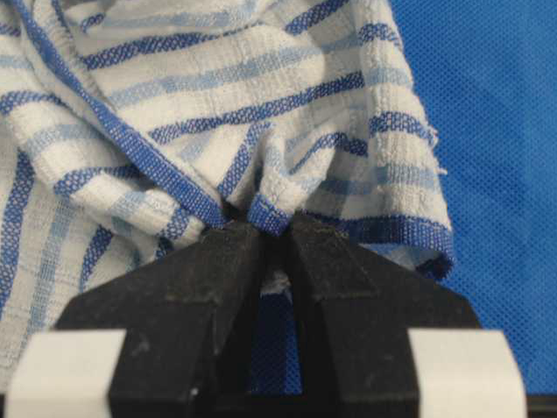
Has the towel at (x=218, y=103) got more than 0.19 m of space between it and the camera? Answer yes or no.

no

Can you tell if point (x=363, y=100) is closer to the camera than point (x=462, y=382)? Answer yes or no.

no

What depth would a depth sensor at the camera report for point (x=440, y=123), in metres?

0.161

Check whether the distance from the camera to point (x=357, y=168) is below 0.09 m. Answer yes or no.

no

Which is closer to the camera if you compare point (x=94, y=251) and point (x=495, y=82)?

point (x=94, y=251)

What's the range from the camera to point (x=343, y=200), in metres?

0.130

